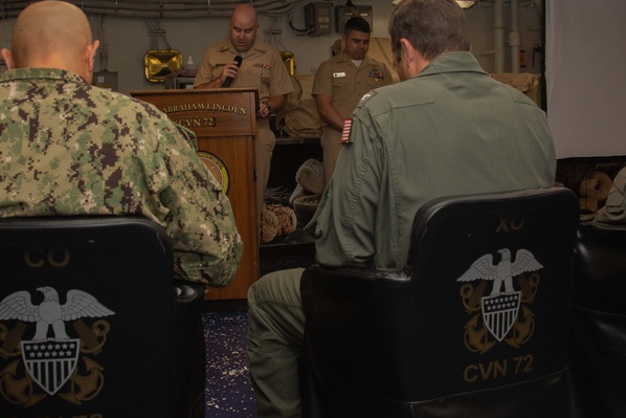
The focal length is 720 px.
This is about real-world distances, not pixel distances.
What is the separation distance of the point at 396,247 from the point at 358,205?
5.1 inches

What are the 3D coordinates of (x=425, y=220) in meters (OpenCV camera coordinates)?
(0.23, 0.02, 1.45)

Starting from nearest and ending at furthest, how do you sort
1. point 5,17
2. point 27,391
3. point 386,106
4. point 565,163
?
point 27,391 → point 386,106 → point 565,163 → point 5,17

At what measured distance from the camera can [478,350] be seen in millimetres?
1577

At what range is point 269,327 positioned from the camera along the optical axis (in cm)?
216

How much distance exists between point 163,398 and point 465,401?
0.64 meters

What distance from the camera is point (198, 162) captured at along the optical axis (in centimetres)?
163

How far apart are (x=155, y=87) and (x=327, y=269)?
23.7 ft

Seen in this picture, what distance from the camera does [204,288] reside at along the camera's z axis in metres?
1.61

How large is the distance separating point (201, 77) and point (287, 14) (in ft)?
13.2

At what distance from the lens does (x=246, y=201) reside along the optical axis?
3907mm

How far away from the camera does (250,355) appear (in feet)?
7.29

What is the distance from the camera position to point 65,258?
1.29 metres

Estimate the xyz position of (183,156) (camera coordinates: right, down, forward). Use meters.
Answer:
(-0.29, -0.12, 1.58)

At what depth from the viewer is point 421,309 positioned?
1516 mm

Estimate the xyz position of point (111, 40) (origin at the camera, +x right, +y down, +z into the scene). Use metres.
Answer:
(-2.33, -1.95, 8.18)

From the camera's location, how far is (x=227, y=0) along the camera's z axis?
817cm

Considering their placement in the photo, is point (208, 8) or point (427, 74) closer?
point (427, 74)

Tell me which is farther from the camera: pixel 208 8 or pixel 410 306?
pixel 208 8

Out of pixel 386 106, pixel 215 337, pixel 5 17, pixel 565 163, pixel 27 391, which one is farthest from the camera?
pixel 5 17

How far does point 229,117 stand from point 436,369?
8.33 ft

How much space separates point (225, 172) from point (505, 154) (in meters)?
2.38

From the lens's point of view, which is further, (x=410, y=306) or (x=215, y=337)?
(x=215, y=337)
